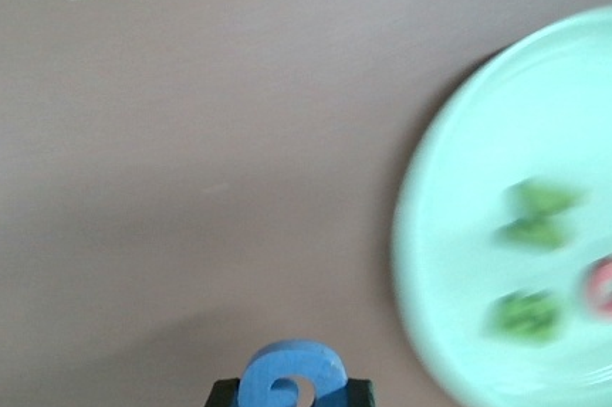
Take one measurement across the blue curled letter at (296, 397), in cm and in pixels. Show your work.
Actual size ≈ 2.9 cm
Endpoints: (237, 397), (345, 397)
Size in the image = 345 − 237 = 108 px
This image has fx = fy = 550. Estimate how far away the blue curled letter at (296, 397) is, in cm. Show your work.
Distance = focal length × actual size / size in the image = 550 × 2.9 / 108 = 14.8 cm
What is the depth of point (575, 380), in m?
0.276
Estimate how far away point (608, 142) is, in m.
0.259
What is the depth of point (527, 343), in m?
0.272
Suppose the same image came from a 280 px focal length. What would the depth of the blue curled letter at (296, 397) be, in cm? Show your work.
Distance = focal length × actual size / size in the image = 280 × 2.9 / 108 = 7.5 cm
